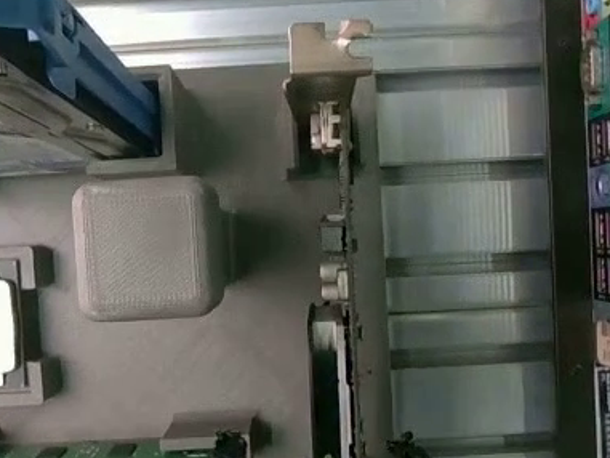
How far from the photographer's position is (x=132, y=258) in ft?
0.412

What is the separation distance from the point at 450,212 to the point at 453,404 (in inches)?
3.30

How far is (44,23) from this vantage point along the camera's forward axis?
0.124 m

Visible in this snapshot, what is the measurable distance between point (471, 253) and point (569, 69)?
0.084 meters

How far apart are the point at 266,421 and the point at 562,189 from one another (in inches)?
6.13

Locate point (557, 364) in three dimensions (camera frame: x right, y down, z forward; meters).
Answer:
(0.104, 0.056, 0.258)

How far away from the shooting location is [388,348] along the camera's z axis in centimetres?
26.9

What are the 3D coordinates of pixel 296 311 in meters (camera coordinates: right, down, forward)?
(-0.003, 0.035, 0.267)

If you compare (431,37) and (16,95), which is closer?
(16,95)

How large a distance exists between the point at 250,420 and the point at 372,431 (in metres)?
0.052

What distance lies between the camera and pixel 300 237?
268 millimetres

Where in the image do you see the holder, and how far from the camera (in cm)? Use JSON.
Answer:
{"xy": [260, 194], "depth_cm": 26.7}

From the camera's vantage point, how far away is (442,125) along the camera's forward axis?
10.88 inches

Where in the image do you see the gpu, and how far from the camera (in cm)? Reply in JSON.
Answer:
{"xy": [337, 420], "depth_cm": 19.1}

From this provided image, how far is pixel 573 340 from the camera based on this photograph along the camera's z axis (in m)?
0.257

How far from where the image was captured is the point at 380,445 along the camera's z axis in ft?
0.870

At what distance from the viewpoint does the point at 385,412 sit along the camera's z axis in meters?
0.267

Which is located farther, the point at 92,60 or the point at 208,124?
the point at 208,124

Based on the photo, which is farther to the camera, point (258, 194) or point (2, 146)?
point (258, 194)
